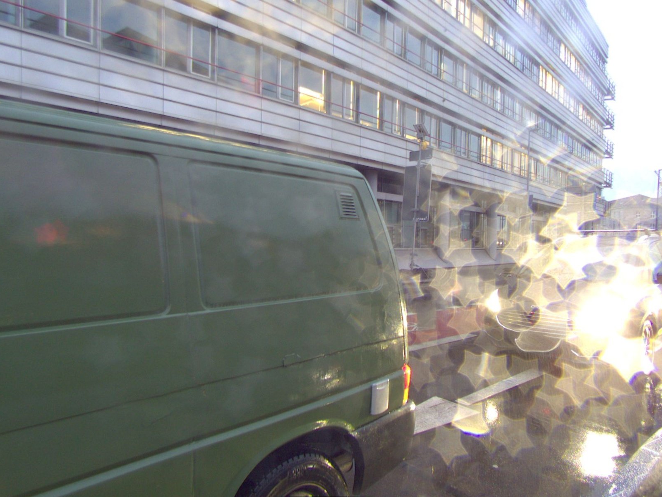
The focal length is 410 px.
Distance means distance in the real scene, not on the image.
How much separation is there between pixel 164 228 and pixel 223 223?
22 cm

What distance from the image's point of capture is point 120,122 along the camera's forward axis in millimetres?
1389

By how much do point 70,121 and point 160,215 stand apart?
375 millimetres

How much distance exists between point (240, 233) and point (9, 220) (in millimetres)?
647

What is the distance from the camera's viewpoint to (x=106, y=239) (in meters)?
1.15

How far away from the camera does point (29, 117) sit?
1.16m

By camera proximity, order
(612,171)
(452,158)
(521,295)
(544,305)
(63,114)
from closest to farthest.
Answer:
(63,114), (544,305), (521,295), (452,158), (612,171)

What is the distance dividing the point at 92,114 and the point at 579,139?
43.0 metres

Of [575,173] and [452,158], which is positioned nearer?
[452,158]

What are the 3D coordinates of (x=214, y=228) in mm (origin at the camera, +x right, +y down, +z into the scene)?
(-379, -61, 1327)

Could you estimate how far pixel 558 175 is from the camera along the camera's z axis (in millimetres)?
32777

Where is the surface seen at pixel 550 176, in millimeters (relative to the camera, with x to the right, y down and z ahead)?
(16198, -5117, 30460)

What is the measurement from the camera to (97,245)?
1141 millimetres

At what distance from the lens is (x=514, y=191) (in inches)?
1033

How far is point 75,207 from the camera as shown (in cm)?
124

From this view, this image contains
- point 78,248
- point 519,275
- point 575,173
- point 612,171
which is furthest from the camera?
point 612,171

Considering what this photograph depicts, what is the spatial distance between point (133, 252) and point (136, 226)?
13 cm

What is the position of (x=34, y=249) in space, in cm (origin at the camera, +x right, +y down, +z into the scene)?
(-74, 0, 102)

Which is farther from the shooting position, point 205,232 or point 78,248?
point 205,232

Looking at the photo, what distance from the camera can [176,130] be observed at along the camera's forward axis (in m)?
1.51

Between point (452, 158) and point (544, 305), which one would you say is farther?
point (452, 158)

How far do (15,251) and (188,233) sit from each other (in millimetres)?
447

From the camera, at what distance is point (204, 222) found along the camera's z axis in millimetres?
1477
